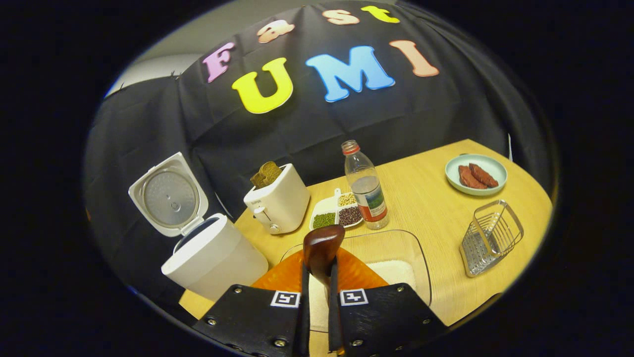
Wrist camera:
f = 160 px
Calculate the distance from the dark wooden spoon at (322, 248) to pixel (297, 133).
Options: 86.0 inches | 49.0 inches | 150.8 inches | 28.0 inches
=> 28.0 inches
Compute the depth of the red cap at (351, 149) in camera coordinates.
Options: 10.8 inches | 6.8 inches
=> 10.8 inches
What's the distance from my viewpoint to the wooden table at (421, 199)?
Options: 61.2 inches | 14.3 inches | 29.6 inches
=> 14.3 inches
